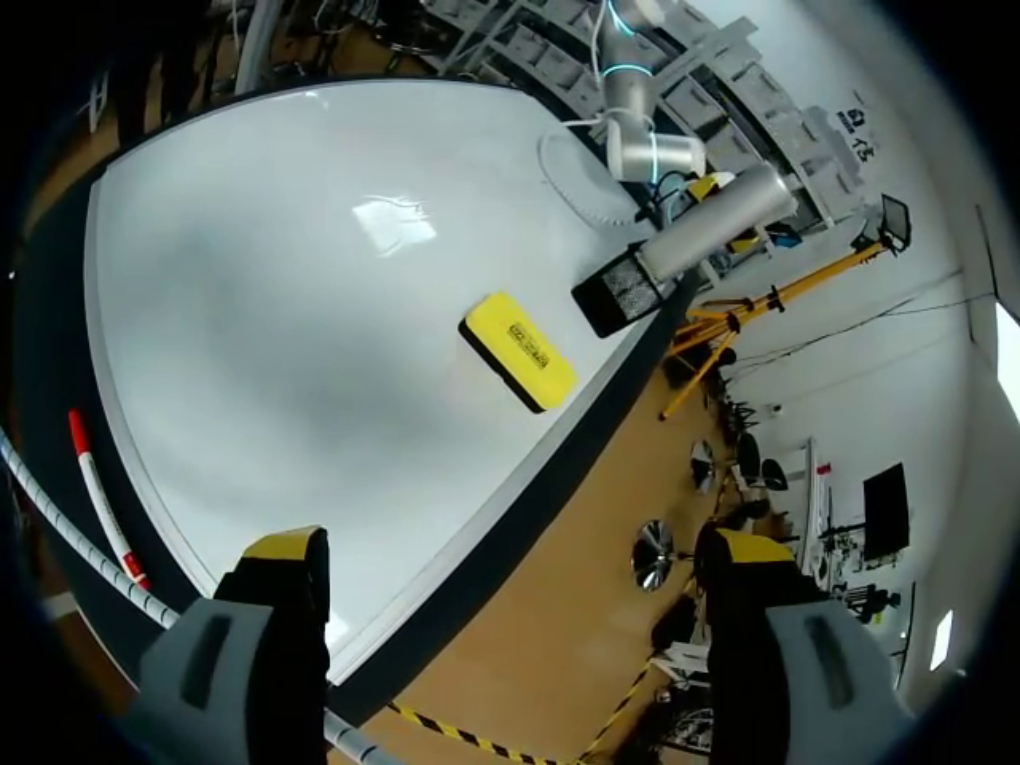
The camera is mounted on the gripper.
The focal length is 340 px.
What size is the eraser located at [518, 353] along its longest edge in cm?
about 11.2cm
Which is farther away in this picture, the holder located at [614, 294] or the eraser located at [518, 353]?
the holder
